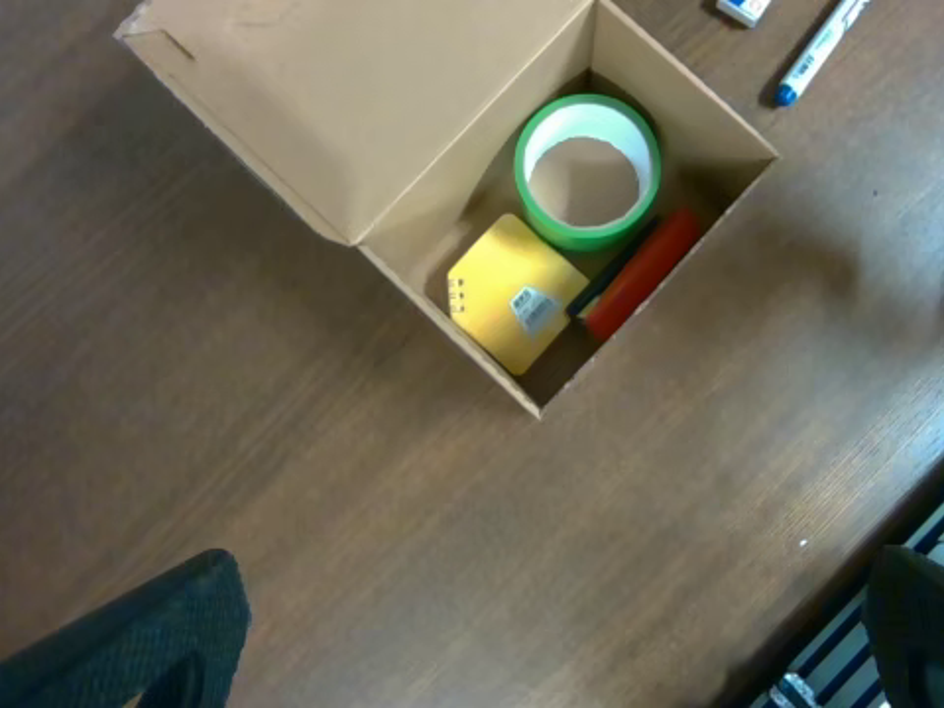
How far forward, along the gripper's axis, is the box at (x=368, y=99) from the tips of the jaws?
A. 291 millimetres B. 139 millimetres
A
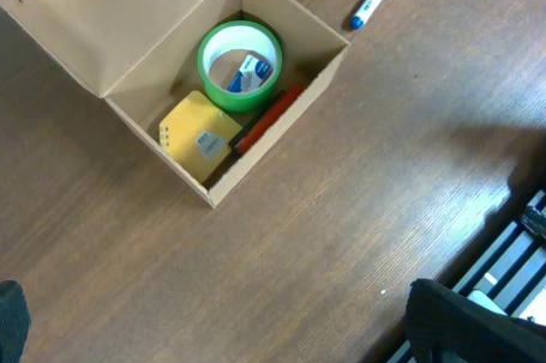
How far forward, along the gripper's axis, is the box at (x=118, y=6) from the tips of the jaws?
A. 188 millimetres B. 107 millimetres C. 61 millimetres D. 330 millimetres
D
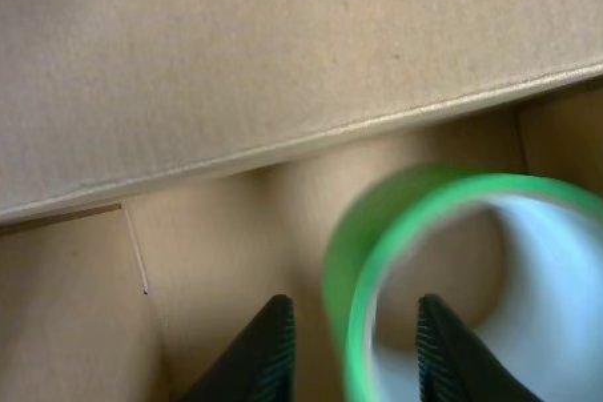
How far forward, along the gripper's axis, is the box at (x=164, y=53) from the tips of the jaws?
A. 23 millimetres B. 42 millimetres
A
